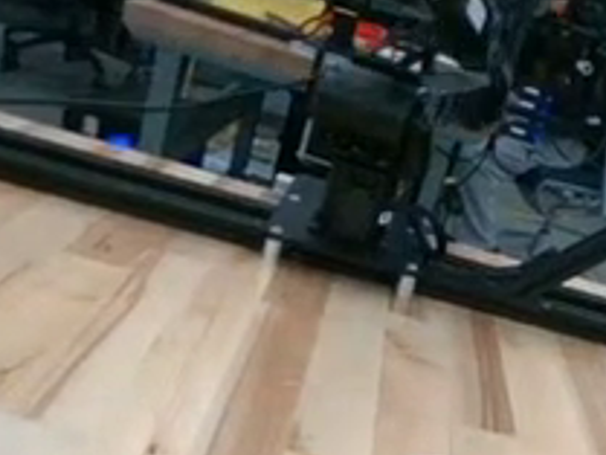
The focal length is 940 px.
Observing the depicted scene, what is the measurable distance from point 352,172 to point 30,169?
24.2 cm

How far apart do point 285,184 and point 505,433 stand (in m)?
0.435

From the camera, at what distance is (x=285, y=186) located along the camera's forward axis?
91.9 cm

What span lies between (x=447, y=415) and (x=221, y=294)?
186 millimetres

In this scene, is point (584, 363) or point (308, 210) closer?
point (584, 363)

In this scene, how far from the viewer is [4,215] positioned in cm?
70.5

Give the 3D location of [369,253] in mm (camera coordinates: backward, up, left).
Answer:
(-756, -21, -55)

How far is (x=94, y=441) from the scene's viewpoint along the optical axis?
45.3 centimetres

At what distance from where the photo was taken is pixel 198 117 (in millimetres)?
2534

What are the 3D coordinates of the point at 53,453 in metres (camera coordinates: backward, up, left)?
(-0.439, -0.101, 0.107)

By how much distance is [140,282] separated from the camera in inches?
25.69

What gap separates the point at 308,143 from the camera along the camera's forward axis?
2.526 ft

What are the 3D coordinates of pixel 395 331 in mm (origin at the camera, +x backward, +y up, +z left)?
(-673, -74, -67)

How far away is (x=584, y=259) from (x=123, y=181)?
0.377 m

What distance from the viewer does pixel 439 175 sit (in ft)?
2.616

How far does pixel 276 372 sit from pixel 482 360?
0.551 ft

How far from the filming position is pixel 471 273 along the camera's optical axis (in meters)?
0.767

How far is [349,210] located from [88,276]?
0.211 m

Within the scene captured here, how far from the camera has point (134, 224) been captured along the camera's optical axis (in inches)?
29.85
